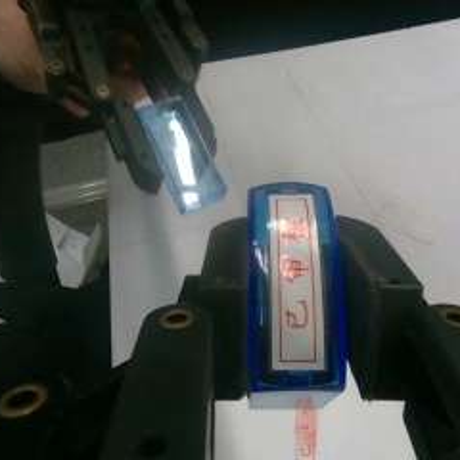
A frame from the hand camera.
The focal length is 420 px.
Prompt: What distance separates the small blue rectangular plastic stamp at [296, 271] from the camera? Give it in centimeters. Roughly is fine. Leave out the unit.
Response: 9

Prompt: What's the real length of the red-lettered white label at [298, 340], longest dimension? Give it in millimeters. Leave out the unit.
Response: 38

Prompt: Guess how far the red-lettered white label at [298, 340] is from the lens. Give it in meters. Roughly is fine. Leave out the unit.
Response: 0.09

